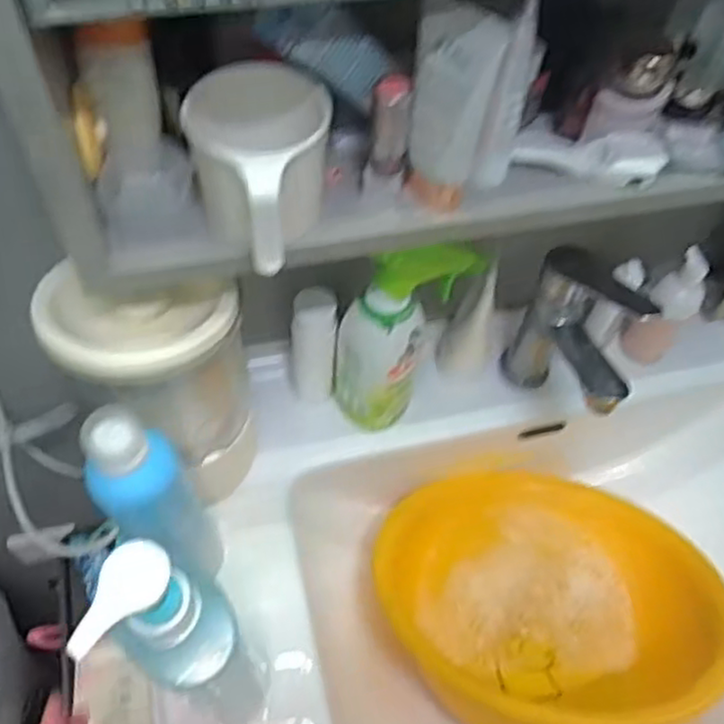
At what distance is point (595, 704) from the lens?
63.9 centimetres

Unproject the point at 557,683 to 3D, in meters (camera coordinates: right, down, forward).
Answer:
(0.186, 0.306, 0.680)

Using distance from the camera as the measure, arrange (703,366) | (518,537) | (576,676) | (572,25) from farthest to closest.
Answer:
(703,366) > (518,537) > (576,676) > (572,25)

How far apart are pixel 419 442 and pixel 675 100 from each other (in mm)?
381

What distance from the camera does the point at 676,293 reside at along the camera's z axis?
2.257 ft

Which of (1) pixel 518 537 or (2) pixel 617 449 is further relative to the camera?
(2) pixel 617 449

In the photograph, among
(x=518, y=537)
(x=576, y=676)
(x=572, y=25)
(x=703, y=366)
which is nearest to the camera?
(x=572, y=25)

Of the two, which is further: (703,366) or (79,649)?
(703,366)

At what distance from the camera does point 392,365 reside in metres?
0.606

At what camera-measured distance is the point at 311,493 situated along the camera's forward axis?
0.682 meters

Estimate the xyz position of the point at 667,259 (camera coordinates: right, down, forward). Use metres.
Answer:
(0.324, -0.109, 0.755)

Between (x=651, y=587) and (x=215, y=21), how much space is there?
2.056 ft

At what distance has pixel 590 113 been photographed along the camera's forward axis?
471 mm

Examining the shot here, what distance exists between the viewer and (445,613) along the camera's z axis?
708mm

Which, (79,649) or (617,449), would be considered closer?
(79,649)

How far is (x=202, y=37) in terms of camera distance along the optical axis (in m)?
0.408

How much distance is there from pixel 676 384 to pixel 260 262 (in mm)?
685

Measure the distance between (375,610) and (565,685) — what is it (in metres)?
0.191

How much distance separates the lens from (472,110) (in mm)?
380

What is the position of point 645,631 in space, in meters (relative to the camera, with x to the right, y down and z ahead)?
(0.271, 0.258, 0.682)

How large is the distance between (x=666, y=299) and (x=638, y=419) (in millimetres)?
281

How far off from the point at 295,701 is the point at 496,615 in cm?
23.5

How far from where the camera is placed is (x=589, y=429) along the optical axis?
97.0 centimetres
